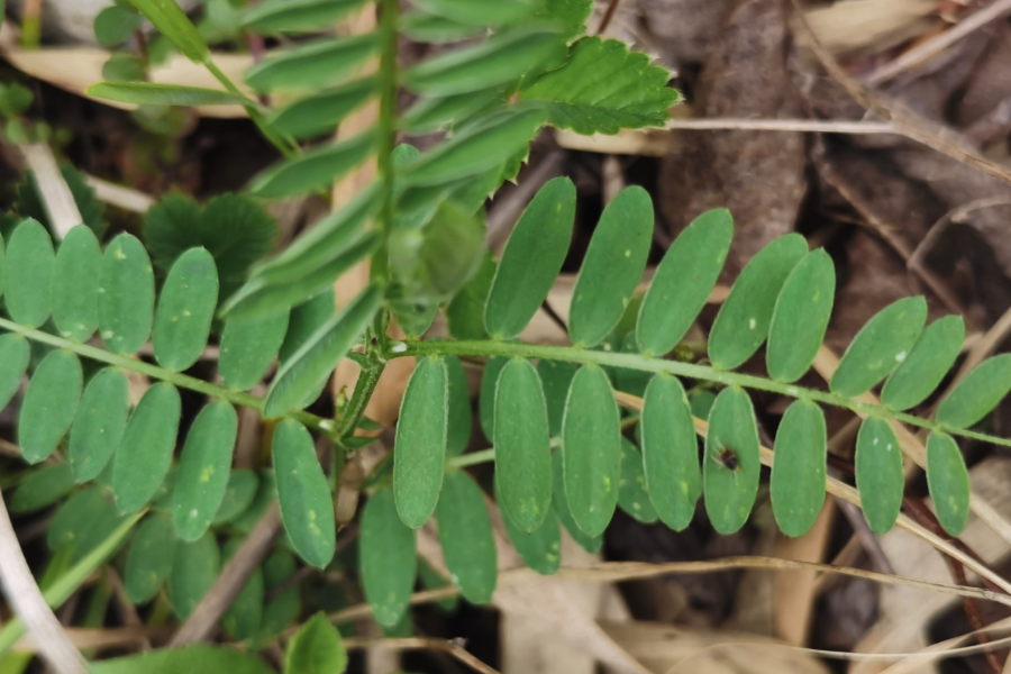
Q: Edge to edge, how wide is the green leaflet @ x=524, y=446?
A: 0.6 centimetres
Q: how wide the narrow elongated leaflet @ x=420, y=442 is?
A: 0.6 centimetres
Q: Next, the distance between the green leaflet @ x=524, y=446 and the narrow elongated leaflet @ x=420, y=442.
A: 1.3 centimetres
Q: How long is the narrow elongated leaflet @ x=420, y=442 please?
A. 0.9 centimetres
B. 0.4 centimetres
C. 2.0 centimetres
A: C
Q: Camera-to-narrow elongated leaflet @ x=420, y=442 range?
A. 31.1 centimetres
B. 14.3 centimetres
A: B
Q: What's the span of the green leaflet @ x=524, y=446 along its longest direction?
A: 2.0 centimetres
